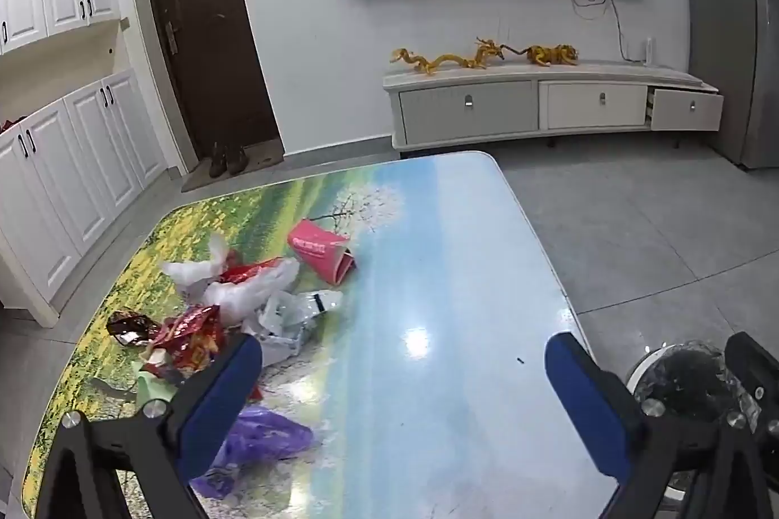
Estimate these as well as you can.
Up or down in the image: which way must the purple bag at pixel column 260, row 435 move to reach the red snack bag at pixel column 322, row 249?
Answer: up
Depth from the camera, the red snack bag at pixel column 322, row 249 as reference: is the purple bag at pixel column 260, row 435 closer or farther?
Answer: closer
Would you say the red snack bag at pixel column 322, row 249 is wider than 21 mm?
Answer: yes
